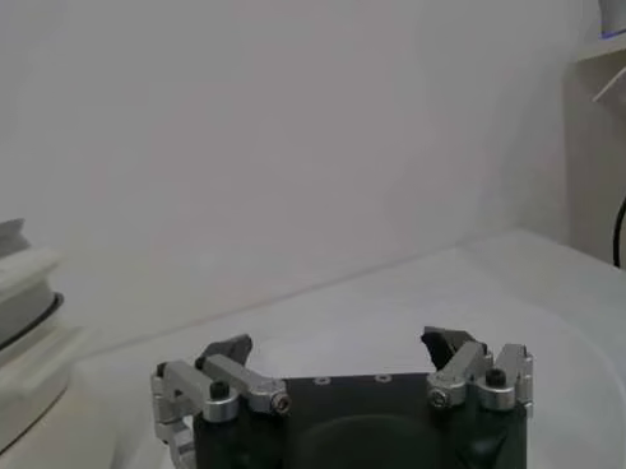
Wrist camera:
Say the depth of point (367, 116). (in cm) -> That's 56.7 centimeters.
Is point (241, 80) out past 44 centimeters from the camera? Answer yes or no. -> yes
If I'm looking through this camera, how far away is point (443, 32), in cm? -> The camera is 54.2 centimeters from point (443, 32).
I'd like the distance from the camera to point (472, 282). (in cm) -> It's roughly 49.5 centimeters from the lens.
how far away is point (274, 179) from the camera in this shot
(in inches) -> About 23.1 inches.
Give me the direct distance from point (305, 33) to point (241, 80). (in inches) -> Roughly 4.0 inches.
